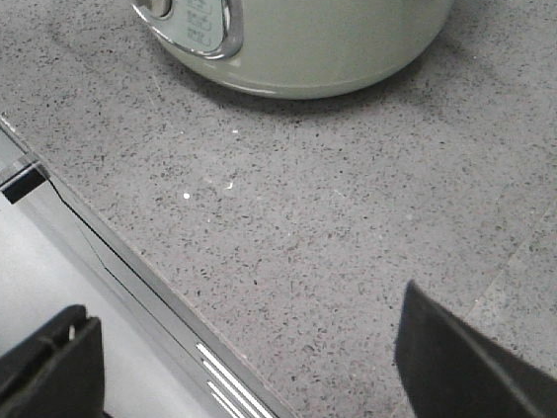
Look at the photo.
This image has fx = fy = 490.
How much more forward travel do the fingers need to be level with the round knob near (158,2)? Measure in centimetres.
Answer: 22.3
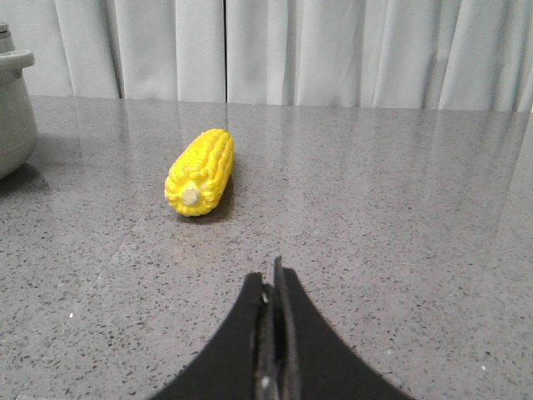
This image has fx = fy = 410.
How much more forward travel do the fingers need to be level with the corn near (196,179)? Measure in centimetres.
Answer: 21.0
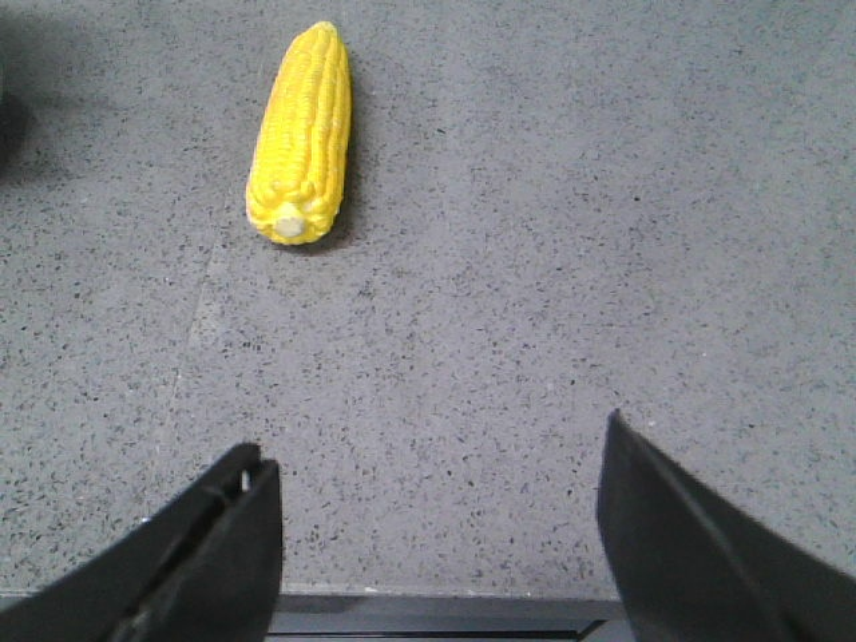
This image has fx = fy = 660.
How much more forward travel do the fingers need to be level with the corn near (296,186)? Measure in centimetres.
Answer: 22.3
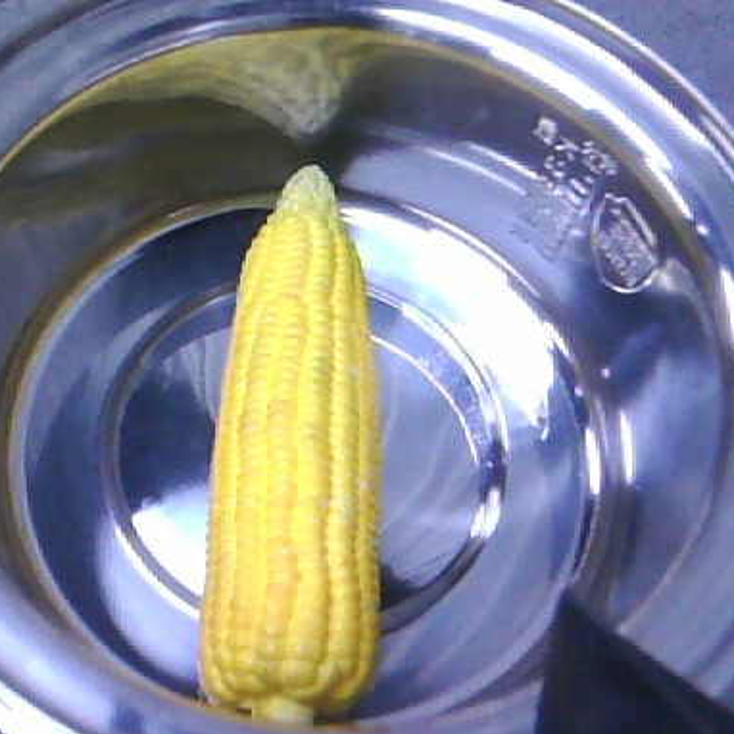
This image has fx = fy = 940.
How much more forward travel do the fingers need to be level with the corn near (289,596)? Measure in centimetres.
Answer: 10.7
